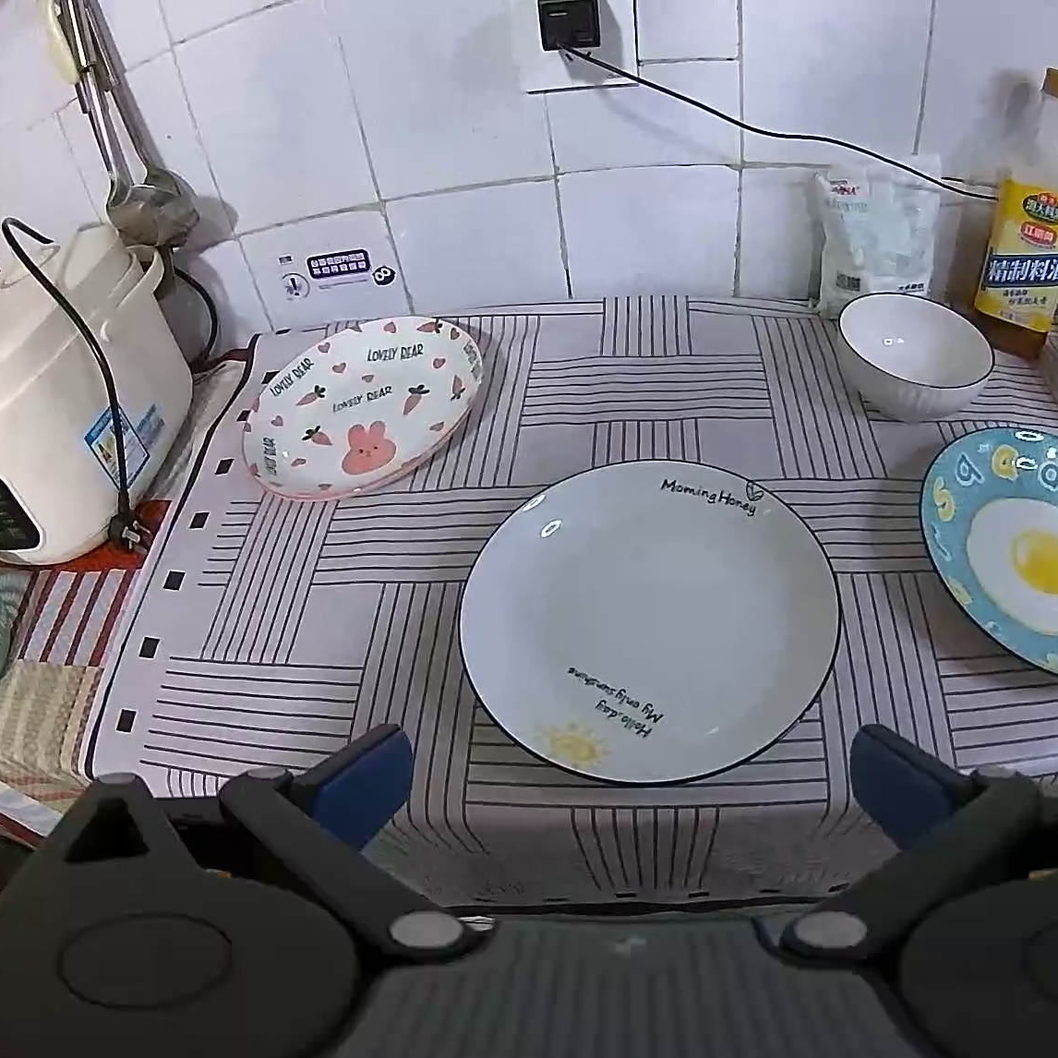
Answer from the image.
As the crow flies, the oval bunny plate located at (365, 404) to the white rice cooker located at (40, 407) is 26.8 centimetres.
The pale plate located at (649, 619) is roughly 21.0 centimetres across.
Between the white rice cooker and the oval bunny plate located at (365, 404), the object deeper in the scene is the oval bunny plate.
